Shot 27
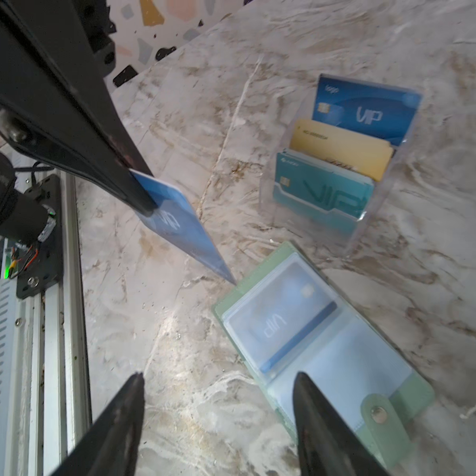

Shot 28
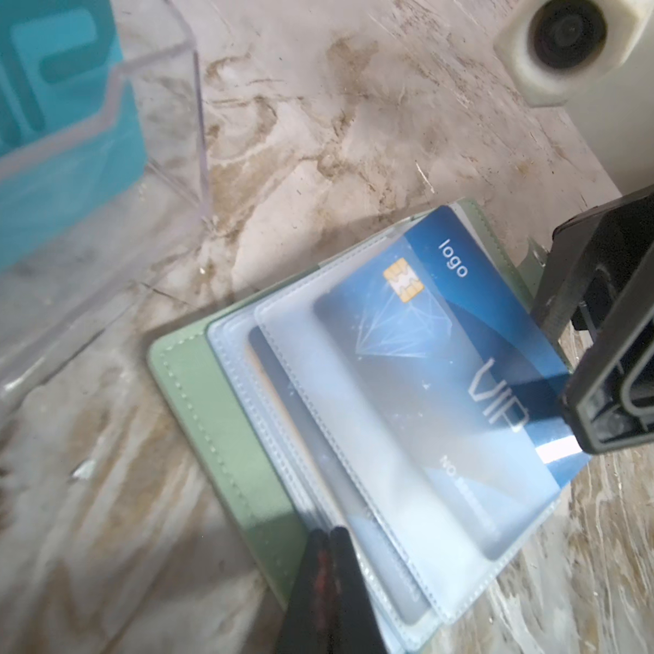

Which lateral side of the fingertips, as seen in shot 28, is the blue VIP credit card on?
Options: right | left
right
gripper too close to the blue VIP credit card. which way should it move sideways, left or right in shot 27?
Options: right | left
left
